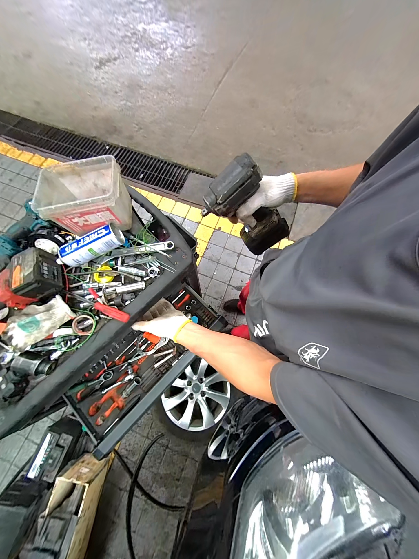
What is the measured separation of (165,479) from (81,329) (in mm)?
1378

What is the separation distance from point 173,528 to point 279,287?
1.73 meters

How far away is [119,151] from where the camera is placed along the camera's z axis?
2035 millimetres

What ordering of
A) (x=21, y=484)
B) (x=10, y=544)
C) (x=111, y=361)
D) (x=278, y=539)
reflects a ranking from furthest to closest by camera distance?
1. (x=21, y=484)
2. (x=10, y=544)
3. (x=111, y=361)
4. (x=278, y=539)

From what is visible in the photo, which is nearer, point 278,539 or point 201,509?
point 278,539

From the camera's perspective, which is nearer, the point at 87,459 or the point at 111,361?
the point at 111,361

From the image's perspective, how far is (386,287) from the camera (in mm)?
177

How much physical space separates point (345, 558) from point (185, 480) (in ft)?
3.88

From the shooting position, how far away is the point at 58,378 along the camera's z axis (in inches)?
17.96

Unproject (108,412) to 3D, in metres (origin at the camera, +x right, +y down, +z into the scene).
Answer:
(-0.340, 0.447, 0.593)

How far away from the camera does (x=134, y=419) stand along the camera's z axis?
0.55 m

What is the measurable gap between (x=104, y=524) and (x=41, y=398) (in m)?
1.43

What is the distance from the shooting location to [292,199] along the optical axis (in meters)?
0.41

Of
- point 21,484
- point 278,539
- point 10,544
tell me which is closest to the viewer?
point 278,539

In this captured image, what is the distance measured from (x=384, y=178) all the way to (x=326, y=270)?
127 millimetres

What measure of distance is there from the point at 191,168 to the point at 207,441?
2381mm

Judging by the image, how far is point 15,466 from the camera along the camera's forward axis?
1192 mm

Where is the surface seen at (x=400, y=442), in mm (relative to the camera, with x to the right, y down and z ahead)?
(159, 135, 146)

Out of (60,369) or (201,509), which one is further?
(201,509)

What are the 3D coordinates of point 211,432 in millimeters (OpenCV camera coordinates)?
(11, 923, 1066)

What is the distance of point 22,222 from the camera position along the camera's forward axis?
52.1cm

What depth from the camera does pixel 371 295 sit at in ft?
0.62

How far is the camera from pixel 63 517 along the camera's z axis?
3.065 feet
